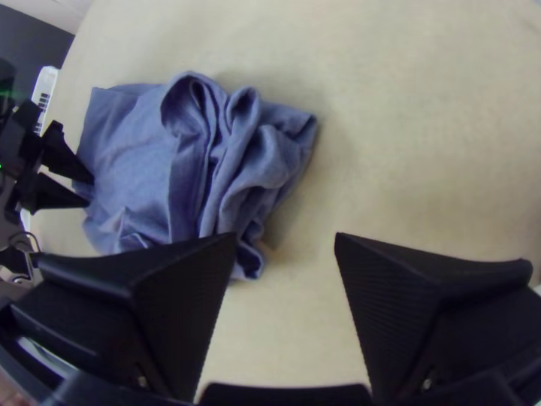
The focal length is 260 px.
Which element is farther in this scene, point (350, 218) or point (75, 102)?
point (75, 102)

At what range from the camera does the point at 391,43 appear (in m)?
0.14

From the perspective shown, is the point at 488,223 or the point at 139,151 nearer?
the point at 488,223

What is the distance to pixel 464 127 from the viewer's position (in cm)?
12.8

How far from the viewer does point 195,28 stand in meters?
0.22

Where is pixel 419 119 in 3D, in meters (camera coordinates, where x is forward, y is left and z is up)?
(0.141, -0.097, 0.052)

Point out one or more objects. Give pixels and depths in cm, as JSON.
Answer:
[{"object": "t-shirt", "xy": [144, 165], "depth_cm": 22.0}]

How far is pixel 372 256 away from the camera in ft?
0.24

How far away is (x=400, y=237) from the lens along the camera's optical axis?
5.90 inches

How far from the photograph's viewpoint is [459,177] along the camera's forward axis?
132 mm

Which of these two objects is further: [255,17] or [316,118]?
[255,17]

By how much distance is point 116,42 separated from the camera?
0.30 m

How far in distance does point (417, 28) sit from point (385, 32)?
0.03 meters

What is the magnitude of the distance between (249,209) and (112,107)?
0.22 m

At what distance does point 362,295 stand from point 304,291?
10.2 centimetres

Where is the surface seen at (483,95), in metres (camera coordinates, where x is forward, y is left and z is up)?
(0.119, -0.144, 0.069)

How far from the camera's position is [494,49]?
10.8 cm

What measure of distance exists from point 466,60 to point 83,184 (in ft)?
1.39
